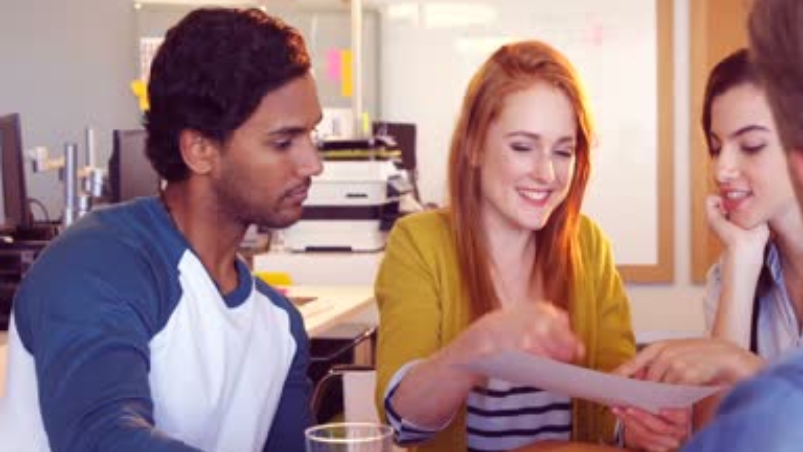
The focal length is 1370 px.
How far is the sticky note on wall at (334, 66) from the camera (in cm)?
664.8
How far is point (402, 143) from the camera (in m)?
6.05
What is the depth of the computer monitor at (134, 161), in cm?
426.2
